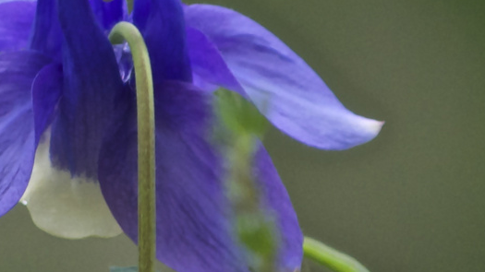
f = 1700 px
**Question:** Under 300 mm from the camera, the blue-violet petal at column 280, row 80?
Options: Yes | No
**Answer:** Yes

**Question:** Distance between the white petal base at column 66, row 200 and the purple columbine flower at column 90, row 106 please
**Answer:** 12 mm

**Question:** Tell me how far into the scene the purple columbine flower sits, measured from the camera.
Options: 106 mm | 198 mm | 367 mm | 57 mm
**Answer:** 198 mm

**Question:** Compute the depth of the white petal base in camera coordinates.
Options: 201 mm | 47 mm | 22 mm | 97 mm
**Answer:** 201 mm

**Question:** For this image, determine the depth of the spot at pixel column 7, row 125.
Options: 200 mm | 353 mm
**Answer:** 200 mm

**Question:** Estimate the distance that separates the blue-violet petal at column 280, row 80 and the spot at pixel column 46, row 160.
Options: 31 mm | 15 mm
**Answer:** 31 mm

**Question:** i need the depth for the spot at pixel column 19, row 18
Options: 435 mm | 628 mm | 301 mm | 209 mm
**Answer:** 209 mm

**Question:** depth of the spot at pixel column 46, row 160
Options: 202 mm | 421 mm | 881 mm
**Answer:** 202 mm

